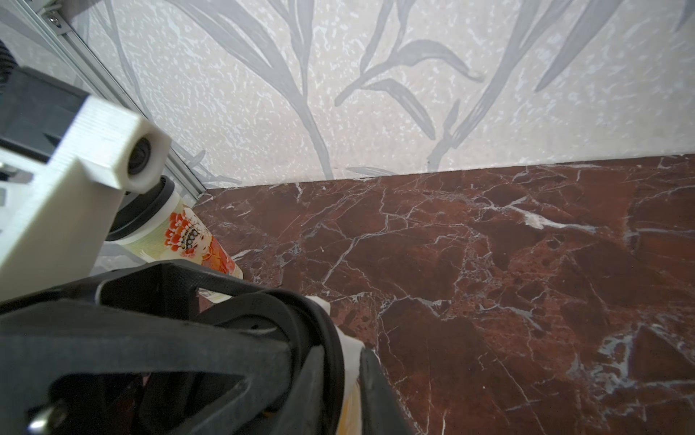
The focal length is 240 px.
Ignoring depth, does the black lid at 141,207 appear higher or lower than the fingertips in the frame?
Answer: Higher.
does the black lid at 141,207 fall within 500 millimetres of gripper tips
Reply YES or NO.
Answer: YES.
